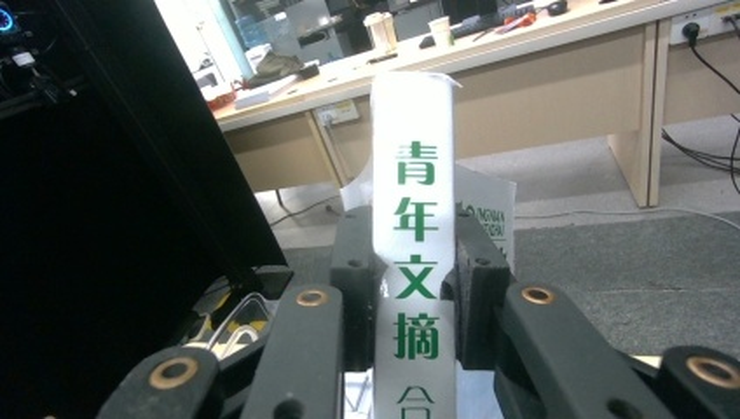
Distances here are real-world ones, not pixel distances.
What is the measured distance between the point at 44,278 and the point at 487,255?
1418 millimetres

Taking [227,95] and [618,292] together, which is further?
[227,95]

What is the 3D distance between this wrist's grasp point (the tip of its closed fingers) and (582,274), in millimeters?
1355

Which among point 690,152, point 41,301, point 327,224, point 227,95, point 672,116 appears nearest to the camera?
point 41,301

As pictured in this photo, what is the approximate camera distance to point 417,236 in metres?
0.088

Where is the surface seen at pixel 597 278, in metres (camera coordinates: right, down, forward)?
(0.739, 0.221, 1.222)

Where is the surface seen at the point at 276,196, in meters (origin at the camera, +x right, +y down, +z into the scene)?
(-0.621, -0.093, 2.543)

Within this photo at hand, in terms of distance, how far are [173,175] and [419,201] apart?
146.7 centimetres

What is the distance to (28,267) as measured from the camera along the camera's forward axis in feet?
3.485

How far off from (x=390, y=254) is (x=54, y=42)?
4.812 feet

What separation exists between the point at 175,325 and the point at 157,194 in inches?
20.77

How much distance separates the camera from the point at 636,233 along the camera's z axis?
1326 mm

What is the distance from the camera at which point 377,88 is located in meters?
0.090

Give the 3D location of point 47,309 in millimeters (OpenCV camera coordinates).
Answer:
(-939, 291, 1100)

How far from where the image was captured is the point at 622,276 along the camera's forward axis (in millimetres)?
1196

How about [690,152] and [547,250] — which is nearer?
[547,250]

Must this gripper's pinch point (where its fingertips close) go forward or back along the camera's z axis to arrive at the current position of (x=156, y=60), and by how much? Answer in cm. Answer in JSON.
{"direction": "forward", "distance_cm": 106.2}

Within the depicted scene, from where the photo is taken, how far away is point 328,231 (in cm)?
200.0

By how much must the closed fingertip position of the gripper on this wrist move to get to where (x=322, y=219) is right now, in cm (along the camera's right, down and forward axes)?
(-27.5, 4.3, 201.9)

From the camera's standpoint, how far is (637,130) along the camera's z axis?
4.198 feet

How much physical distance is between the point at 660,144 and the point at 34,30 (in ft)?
6.471

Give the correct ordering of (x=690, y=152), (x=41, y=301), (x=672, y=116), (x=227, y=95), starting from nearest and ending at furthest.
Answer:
(x=41, y=301) → (x=672, y=116) → (x=690, y=152) → (x=227, y=95)

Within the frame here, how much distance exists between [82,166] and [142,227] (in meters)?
0.287

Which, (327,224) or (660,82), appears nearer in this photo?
(660,82)

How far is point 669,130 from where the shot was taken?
175.8 cm

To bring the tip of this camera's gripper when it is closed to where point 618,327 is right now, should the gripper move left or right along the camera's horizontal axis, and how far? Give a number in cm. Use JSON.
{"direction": "right", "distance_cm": 69.4}

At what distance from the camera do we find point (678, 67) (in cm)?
112.9
